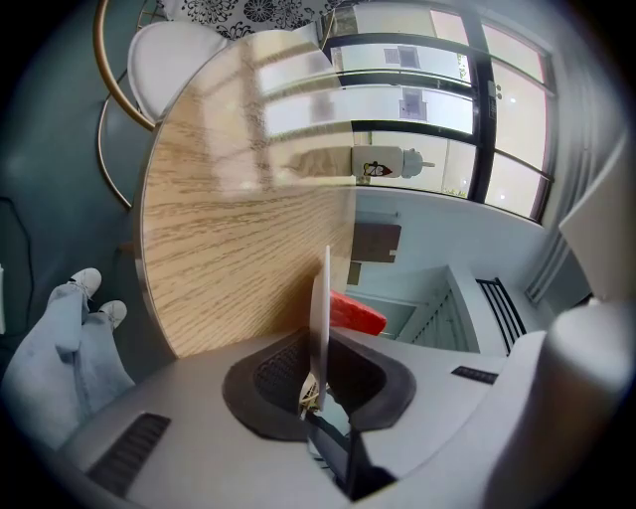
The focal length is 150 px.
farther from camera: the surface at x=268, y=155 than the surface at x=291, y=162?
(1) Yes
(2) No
2
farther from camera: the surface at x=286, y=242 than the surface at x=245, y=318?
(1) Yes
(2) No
1
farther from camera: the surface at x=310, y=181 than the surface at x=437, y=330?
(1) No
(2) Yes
1
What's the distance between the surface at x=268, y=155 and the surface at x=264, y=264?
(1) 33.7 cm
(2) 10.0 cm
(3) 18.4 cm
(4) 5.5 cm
4
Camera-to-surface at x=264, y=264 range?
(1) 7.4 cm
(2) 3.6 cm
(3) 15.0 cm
1
